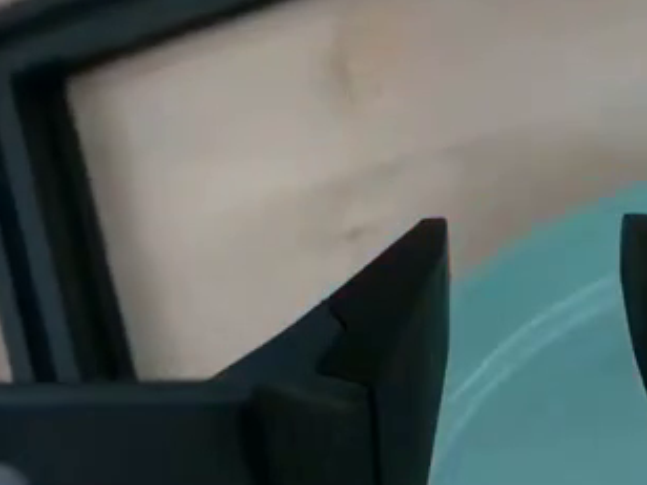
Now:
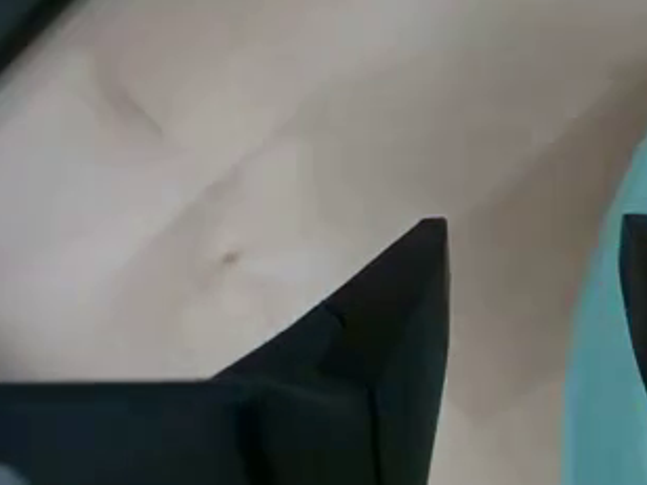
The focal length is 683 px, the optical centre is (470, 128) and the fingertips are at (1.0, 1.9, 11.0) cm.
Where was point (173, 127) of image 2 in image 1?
[365, 109]
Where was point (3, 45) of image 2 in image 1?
out of view
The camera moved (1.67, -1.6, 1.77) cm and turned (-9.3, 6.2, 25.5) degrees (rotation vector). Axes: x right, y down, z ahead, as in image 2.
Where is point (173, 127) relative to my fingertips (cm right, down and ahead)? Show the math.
Match in image 1: (365, 109)
Lens distortion: small
Without the rotation = (365, 109) rotated by (9.3, -6.2, -25.5) degrees = (266, 64)
Shift in x = 266 - 173 = 93 px
Pixels from centre = 266 - 470 = -204 px
Depth = (focal length · move right - pixels from centre · move ahead) / shift = (683 · 1.67 - (-204) · 1.77) / 93 = (1140.61 - (-361.08)) / 93 = 1501.69 / 93 = 16.1 cm
Right of the camera = (x - centre x) · depth / focal length = (173 - 470) · 16.1 / 683 = -7.0 cm
Down from the camera = (y - centre y) · depth / focal length = (127 - 128) · 16.1 / 683 = 0.0 cm
Offset = (right, down, depth) - fingertips = (-7.0, 0.0, 16.1) - (1.0, 1.9, 11.0) = (-8.0, -1.9, 5.1) cm
Between the fingers? no
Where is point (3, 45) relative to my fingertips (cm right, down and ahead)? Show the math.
Match in image 1: out of view, so can't triangulate
Estimated depth ≈ 14.7 cm
Right of the camera = (x - centre x) · depth / focal length = (3 - 470) · 14.7 / 683 = -10.1 cm
Down from the camera = (y - centre y) · depth / focal length = (45 - 128) · 14.7 / 683 = -1.8 cm
Offset = (right, down, depth) - fingertips = (-10.1, -1.8, 14.7) - (1.0, 1.9, 11.0) = (-11.1, -3.7, 3.7) cm
Between the fingers? no
